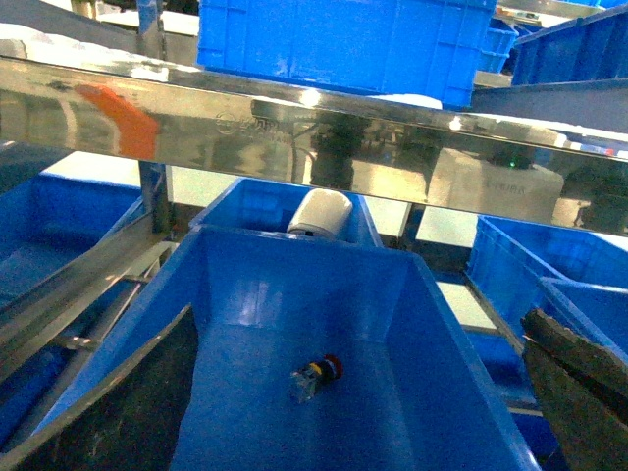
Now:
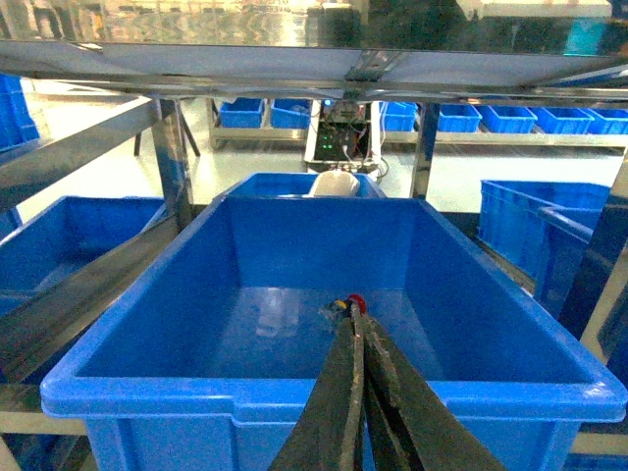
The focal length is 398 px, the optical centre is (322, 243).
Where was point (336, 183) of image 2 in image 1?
[327, 203]
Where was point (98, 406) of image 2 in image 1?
out of view
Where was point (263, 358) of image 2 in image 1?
[223, 428]
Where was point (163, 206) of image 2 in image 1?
[140, 198]
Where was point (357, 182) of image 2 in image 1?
[349, 203]
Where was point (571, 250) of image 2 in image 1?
hidden
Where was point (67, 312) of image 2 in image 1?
[9, 341]
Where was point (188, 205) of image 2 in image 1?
[167, 203]
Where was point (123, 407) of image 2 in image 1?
out of view
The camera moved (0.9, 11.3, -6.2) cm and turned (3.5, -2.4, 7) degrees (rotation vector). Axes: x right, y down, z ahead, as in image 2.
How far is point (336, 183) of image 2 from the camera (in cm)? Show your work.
In image 1: (327, 203)
Lens distortion: small
Corrected for the turn = (327, 203) rotated by (-3.5, 2.4, -7) degrees = (340, 226)
Shift in y = 226 - 183 = 43 px
Pixels from centre = 226 - 243 = -17 px
Depth = (focal length * move down - pixels from centre * move ahead) / shift = (398 * 11.3 - (-17) * (-6.2)) / 43 = (4497.4 - 105.4) / 43 = 4392 / 43 = 102.1 cm
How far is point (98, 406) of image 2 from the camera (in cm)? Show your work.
In image 1: out of view, so can't triangulate
Estimated depth ~ 21.9 cm
